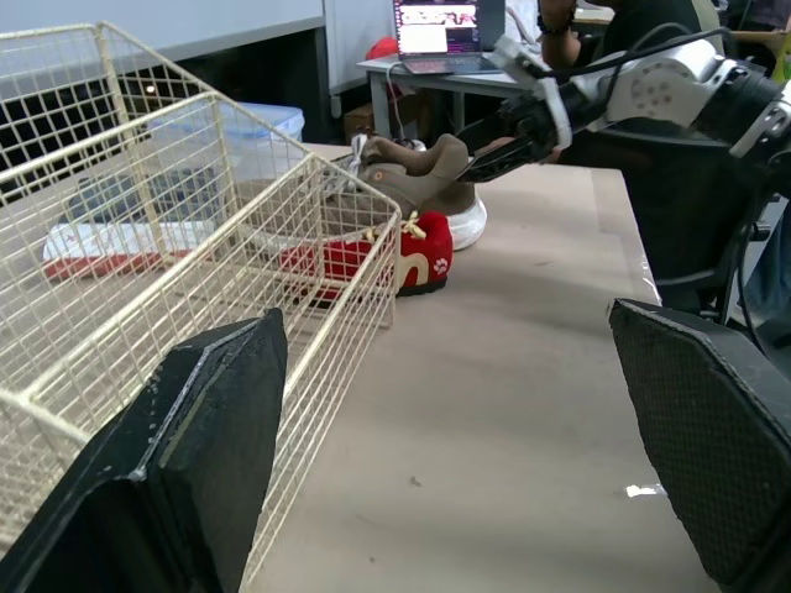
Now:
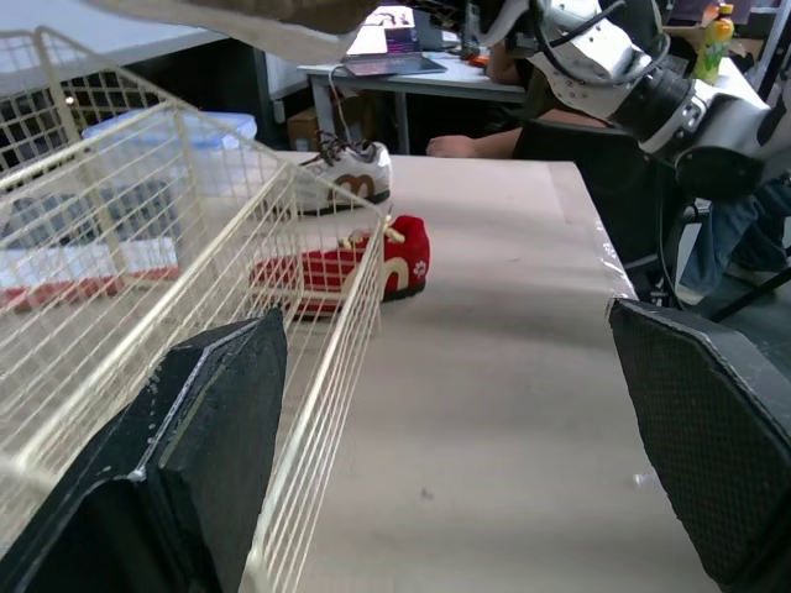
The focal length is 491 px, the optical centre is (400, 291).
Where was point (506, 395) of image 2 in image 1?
[508, 397]
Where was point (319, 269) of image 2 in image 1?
[339, 259]
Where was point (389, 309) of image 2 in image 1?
[407, 303]
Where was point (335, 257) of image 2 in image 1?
[354, 248]
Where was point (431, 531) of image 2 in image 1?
[412, 518]
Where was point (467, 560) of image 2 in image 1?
[442, 549]
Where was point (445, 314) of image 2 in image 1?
[461, 312]
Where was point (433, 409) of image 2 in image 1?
[433, 403]
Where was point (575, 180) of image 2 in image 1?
[617, 189]
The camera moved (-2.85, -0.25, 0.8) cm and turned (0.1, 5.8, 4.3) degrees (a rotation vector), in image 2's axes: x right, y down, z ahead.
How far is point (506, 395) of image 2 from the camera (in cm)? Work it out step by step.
Same point in image 1: (508, 397)
Lens distortion: small
Without the rotation = (508, 397) rotated by (-0.1, -5.8, -4.3) degrees = (464, 390)
Parallax in x = 464 − 506 = -42 px
Pixels from centre = 464 − 400 = 64 px
Depth = (focal length × move right − pixels from centre × move ahead) ÷ parallax = (491 × (-2.85) − 64 × 0.8) ÷ (-42) = (-1399.35 − 51.2) ÷ (-42) = -1450.55 ÷ (-42) = 34.5 cm
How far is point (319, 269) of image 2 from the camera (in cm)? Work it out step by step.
Same point in image 1: (339, 259)
Lens distortion: small
Without the rotation = (339, 259) rotated by (-0.1, -5.8, -4.3) degrees = (286, 266)
Parallax in x = 286 − 319 = -33 px
Pixels from centre = 286 − 400 = -114 px
Depth = (focal length × move right − pixels from centre × move ahead) ÷ parallax = (491 × (-2.85) − (-114) × 0.8) ÷ (-33) = (-1399.35 − (-91.2)) ÷ (-33) = -1308.15 ÷ (-33) = 39.6 cm
